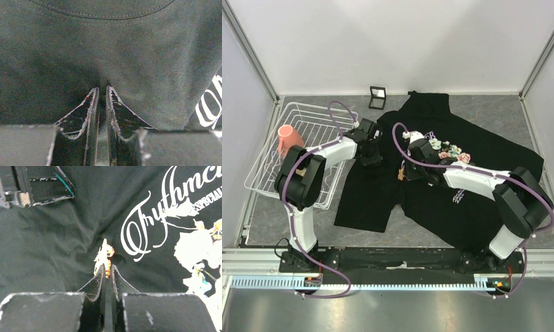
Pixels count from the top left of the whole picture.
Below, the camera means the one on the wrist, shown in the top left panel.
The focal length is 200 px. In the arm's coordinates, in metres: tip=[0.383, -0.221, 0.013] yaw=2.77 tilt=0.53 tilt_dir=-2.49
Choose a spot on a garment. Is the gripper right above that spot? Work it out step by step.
Garment: pixel (91, 37)
Going straight down, the gripper lands at: (101, 92)
Offset right in the image ≈ -0.008 m
Offset up in the image ≈ 0.045 m
Image right, in the arm's axes = (cos(yaw), sin(yaw)) = (cos(2.77), sin(2.77)) = (-0.932, 0.363)
Image up, in the arm's axes = (-sin(yaw), cos(yaw)) = (-0.363, -0.932)
Move = offset right × image right + offset up × image up = -0.008 × (-0.932, 0.363) + 0.045 × (-0.363, -0.932) = (-0.009, -0.045) m
New position = tip + move = (0.383, -0.221) + (-0.009, -0.045) = (0.374, -0.266) m
Length of the move = √((-0.009)² + (-0.045)²) = 0.046 m
Lined up (within 0.02 m)? 0.046 ≥ 0.02, so no
